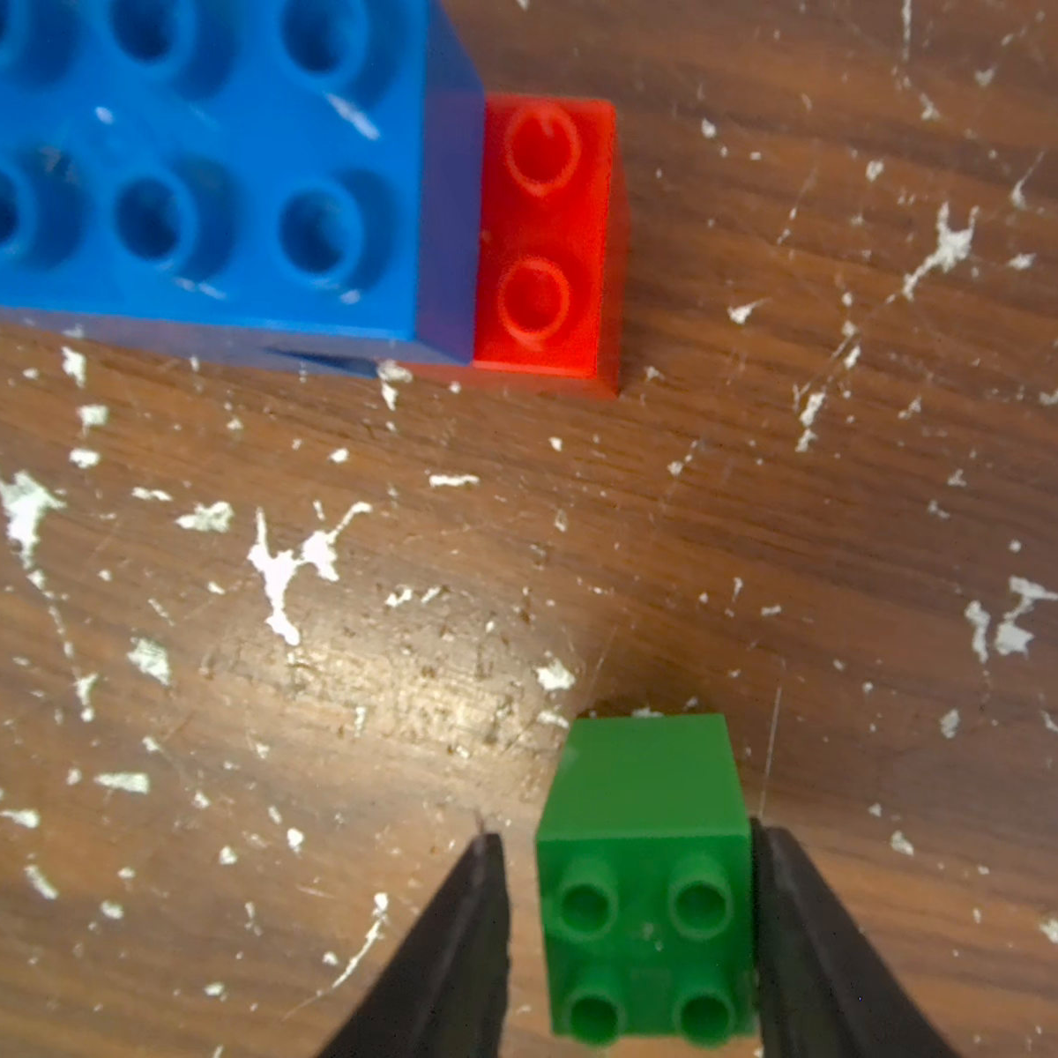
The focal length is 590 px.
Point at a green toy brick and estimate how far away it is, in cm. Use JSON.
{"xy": [644, 839], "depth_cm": 8.2}
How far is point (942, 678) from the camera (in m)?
0.116
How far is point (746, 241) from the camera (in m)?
0.109
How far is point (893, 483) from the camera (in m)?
0.112
